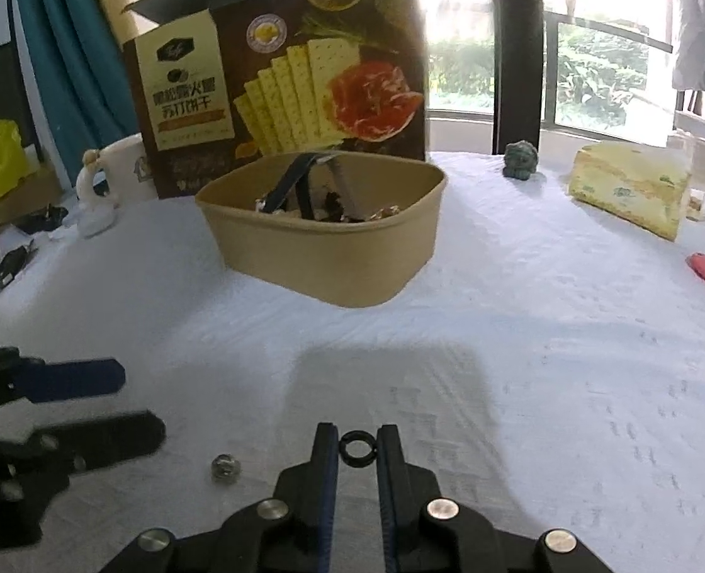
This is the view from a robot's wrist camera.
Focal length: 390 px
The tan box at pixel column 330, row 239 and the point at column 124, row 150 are 375 millimetres apart.
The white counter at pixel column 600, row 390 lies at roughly 153 millimetres from the camera.
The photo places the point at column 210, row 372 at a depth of 191 millimetres.
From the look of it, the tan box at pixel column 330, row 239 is 197 millimetres from the camera.
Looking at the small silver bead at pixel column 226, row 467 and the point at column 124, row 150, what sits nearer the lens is the small silver bead at pixel column 226, row 467.
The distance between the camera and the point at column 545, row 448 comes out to 135 millimetres.
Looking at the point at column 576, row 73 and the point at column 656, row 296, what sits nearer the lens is the point at column 656, row 296.
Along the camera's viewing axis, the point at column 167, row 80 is 346 millimetres out.
